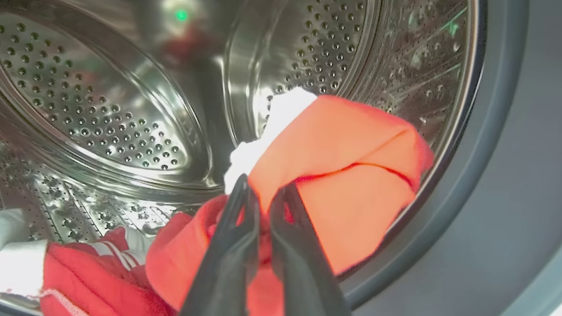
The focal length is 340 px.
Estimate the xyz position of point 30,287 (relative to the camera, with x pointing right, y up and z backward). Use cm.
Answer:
(-15.2, -7.9, -20.2)

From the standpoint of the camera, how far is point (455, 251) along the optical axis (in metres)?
0.162

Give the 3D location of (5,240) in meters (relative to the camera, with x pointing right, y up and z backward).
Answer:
(-0.182, -0.055, -0.216)

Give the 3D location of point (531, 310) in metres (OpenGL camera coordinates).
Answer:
(0.087, -0.053, -0.126)

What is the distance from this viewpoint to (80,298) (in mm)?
202

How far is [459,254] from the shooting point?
0.159 m

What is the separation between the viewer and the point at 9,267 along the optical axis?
0.665 ft

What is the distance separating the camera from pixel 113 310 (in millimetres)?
205

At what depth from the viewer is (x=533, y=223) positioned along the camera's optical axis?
125 mm

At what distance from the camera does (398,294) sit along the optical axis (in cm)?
19.0

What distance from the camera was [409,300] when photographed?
0.599 ft

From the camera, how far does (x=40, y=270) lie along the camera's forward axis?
0.206 m
